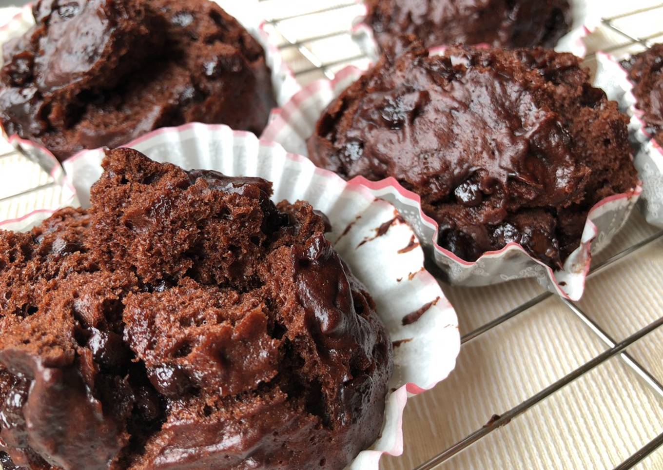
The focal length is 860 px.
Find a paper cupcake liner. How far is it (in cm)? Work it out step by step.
Location: (425, 226)
Endpoints: (276, 117), (587, 274)
Span in pixels = √((587 - 276)² + (274 - 117)²) = 348 px
Real span ≈ 7.7 cm
Depth = focal length × real span / span in pixels = 860 × 7.7 / 348 = 19.0 cm
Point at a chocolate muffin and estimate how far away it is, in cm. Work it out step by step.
Location: (485, 145)
Endpoints: (323, 113), (636, 177)
Span in pixels = √((636 - 323)² + (177 - 113)²) = 319 px
Real span ≈ 6.9 cm
Depth = focal length × real span / span in pixels = 860 × 6.9 / 319 = 18.6 cm
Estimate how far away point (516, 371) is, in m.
0.188
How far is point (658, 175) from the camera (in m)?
0.202
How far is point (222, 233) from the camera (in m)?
0.161
